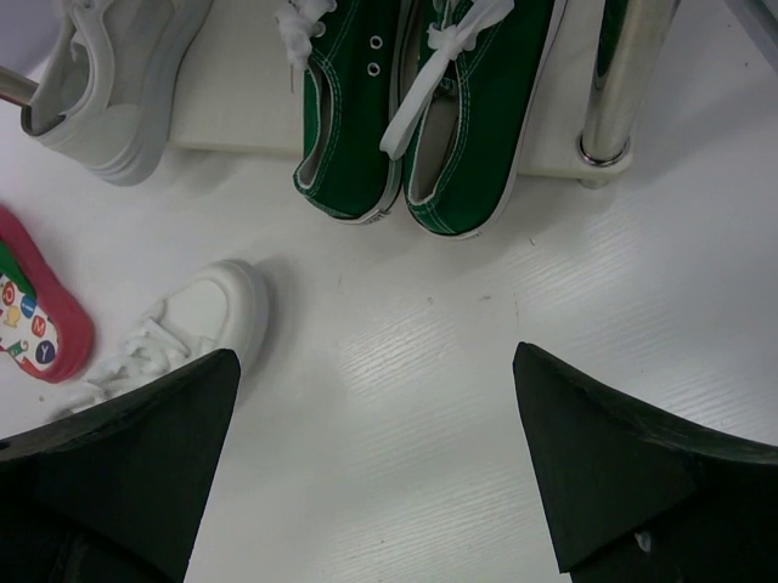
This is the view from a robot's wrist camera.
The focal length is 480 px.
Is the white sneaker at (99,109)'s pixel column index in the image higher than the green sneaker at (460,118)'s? no
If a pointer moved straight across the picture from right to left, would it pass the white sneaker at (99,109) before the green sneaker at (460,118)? no
